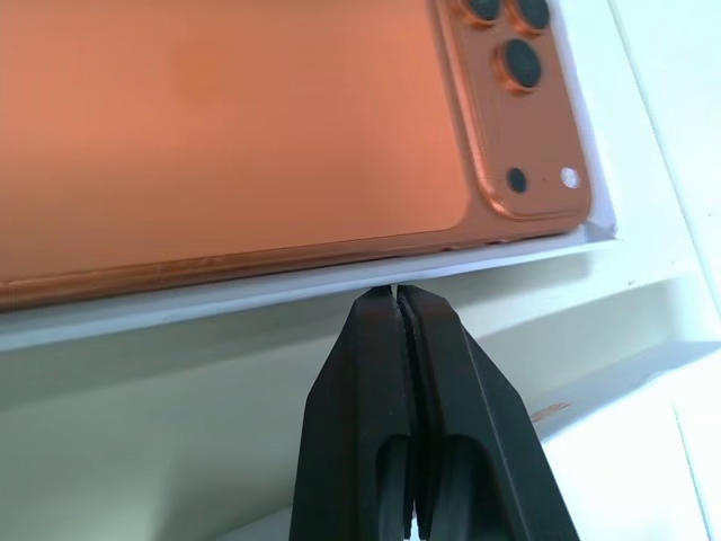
Q: Next: the point at (x=365, y=135) or the point at (x=690, y=519), which is closer to the camera?
A: the point at (x=365, y=135)
Q: Compute the depth of the point at (x=74, y=464) in camera coordinates. Round it. Spell it out.
A: three inches
Q: How far does the camera sit from the point at (x=641, y=468)? Round it. Spell it out.
A: five inches
Q: Distance between the point at (x=365, y=135) and the point at (x=122, y=486) please
Round it. Spell it out.
A: three inches
